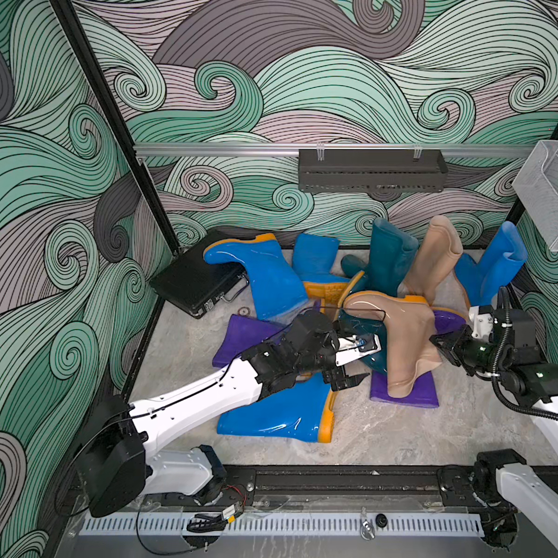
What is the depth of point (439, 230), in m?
0.92
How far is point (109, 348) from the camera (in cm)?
90.0
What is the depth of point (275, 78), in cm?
84.6
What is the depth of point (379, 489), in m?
0.75
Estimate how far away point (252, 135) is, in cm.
95.0
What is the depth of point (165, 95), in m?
0.87
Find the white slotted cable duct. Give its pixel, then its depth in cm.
(150, 525), 70.9 cm
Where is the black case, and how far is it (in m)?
(197, 285), 1.081 m
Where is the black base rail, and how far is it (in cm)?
(354, 483), 76.5 cm
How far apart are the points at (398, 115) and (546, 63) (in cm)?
35.5
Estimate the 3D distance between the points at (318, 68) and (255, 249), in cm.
53.5
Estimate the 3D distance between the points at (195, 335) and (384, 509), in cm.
66.8
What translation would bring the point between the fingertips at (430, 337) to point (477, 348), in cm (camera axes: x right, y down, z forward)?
5.0, -0.3, -12.4
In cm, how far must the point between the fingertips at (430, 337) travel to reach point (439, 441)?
26.5
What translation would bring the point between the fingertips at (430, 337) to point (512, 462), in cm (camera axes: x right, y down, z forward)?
11.3, 21.3, -13.0
